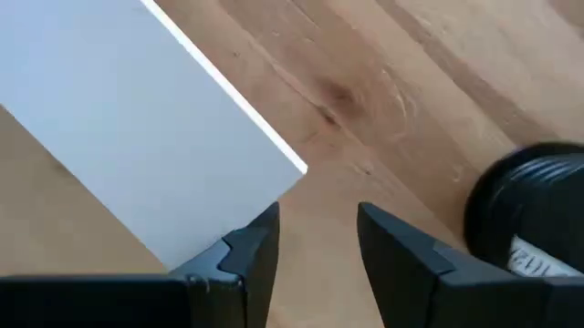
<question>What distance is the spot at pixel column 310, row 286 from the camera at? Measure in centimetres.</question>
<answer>roughly 13.8 cm</answer>
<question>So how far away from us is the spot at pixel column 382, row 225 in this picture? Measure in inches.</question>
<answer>roughly 3.3 in</answer>
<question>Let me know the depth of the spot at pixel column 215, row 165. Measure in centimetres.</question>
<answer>roughly 8.4 cm</answer>
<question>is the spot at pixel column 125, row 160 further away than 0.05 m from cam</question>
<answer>yes</answer>
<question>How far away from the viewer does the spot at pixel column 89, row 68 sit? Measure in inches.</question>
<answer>roughly 3.1 in</answer>
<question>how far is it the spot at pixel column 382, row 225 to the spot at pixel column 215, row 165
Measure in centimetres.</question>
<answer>roughly 5.0 cm</answer>
